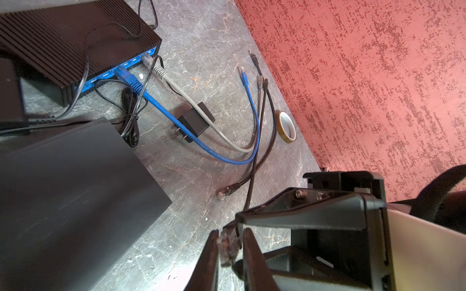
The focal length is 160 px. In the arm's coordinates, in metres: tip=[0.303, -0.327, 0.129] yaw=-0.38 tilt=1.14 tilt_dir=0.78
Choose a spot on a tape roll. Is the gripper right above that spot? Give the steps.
Tape roll: pixel (285, 126)
Spot straight below the gripper: (229, 239)
Offset right in the picture ~ 0.322 m
Offset up in the picture ~ 0.283 m
Picture right, in the arm's axes = (cos(yaw), sin(yaw)) = (cos(-0.38), sin(-0.38)) = (0.929, -0.371)
Picture up, in the arm's axes = (-sin(yaw), cos(yaw)) = (0.371, 0.929)
Move = offset right * picture right + offset up * picture up = 0.322 * (0.929, -0.371) + 0.283 * (0.371, 0.929) = (0.404, 0.143) m
New position = tip + move = (0.303, -0.327) + (0.404, 0.143) = (0.707, -0.184) m
Distance to move = sqrt(0.404**2 + 0.143**2) = 0.429 m
Lined up (within 0.02 m)? 0.429 >= 0.02, so no
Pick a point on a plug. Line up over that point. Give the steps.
Plug: pixel (190, 119)
Spot straight below the gripper: (229, 239)
Offset right in the picture ~ 0.009 m (measured parallel to the ground, though from here the point appears left of the landing spot)
Offset up in the picture ~ 0.137 m
Picture right, in the arm's axes = (cos(yaw), sin(yaw)) = (cos(-0.38), sin(-0.38)) = (0.929, -0.371)
Picture up, in the arm's axes = (-sin(yaw), cos(yaw)) = (0.371, 0.929)
Move = offset right * picture right + offset up * picture up = 0.009 * (0.929, -0.371) + 0.137 * (0.371, 0.929) = (0.059, 0.124) m
New position = tip + move = (0.303, -0.327) + (0.059, 0.124) = (0.362, -0.203) m
Distance to move = sqrt(0.059**2 + 0.124**2) = 0.137 m
Lined up to begin with (within 0.02 m)? 0.137 >= 0.02, so no
